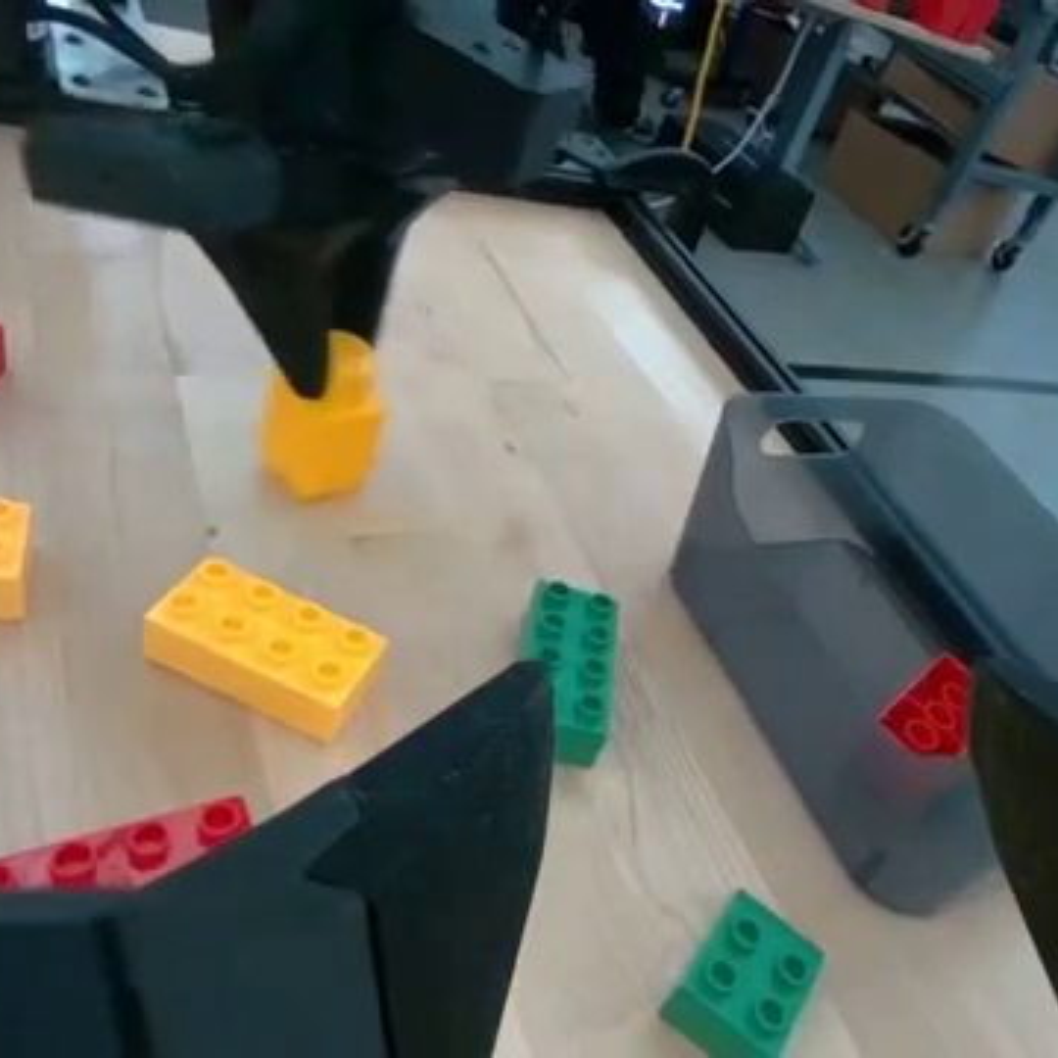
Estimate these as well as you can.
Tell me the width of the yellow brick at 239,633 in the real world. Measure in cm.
3.5 cm.
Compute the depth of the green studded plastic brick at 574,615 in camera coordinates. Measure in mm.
340 mm.
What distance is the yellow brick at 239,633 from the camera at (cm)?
28.0 cm.
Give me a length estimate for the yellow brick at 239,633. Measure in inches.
2.6 in.
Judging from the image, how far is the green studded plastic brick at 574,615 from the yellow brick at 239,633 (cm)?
11.1 cm.
